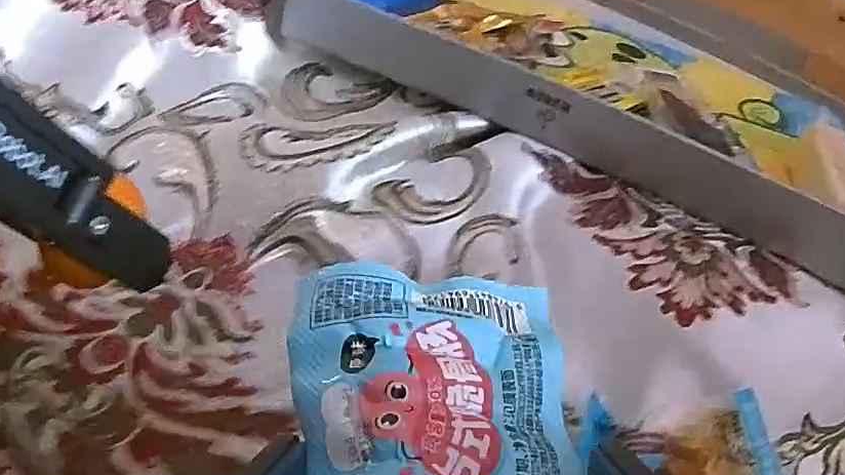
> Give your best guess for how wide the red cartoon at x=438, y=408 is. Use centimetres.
Around 2.5 cm.
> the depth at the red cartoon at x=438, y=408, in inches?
Around 5.7 in.
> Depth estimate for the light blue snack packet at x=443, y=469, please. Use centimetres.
Around 13.5 cm.
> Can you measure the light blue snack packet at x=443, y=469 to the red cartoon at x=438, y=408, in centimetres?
Around 1.3 cm.
